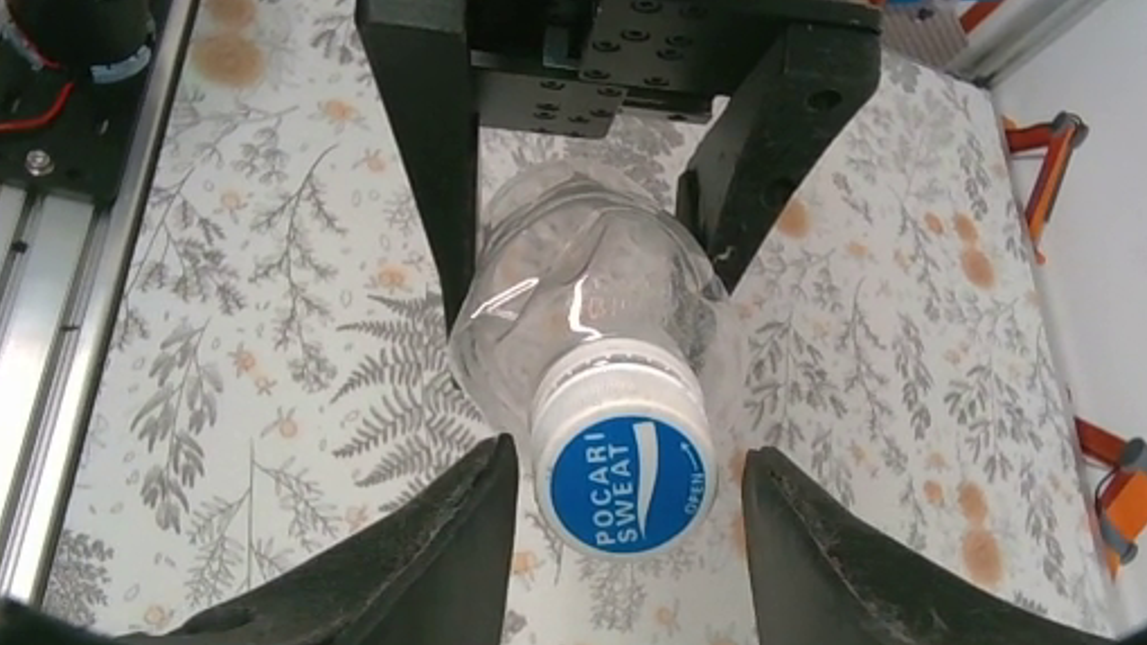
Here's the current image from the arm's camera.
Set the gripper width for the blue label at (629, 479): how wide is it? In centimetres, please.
~2.5 cm
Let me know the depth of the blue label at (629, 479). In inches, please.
~5.5 in
